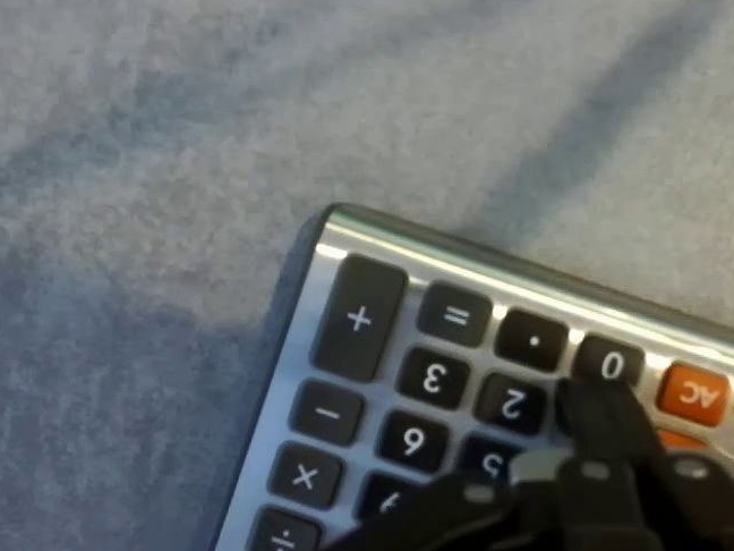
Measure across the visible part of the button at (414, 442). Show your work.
Physical size ~ 1.4 cm
Edges: (382, 431), (445, 453)
Size in the image = sqrt((445 - 382)**2 + (453 - 431)**2) = 67 px
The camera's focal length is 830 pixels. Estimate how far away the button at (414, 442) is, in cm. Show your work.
Distance from the camera = focal length * physical size / size in the image = 830 * 1.4 / 67 = 17.3 cm
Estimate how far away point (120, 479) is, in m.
0.191
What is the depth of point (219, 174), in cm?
18.8
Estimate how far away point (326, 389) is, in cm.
17.6
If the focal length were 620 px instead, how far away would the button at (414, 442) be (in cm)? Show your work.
Distance from the camera = focal length * physical size / size in the image = 620 * 1.4 / 67 = 13.0 cm
